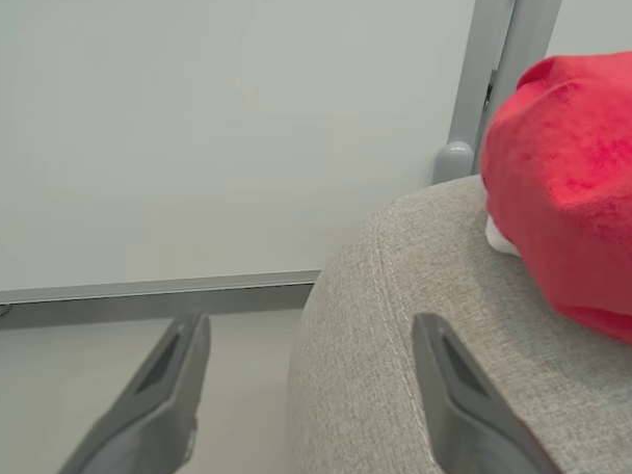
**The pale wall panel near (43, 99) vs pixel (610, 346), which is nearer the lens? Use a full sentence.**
Of the pale wall panel near (43, 99) and pixel (610, 346), the one in front from the camera's view is pixel (610, 346).

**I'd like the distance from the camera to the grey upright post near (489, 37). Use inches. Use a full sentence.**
Looking through the camera, the grey upright post near (489, 37) is about 19.2 inches away.

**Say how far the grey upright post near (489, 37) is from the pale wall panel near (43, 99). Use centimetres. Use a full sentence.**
The pale wall panel near (43, 99) lies at a distance from the grey upright post near (489, 37) of about 40.8 centimetres.

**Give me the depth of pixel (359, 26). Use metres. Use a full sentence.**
Seen from the camera, pixel (359, 26) lies at a depth of 0.464 metres.

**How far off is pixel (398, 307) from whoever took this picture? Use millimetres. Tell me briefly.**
Along the camera's viewing axis, pixel (398, 307) is 205 millimetres out.

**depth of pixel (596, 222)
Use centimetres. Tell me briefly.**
The distance from the camera to pixel (596, 222) is 12.6 centimetres.

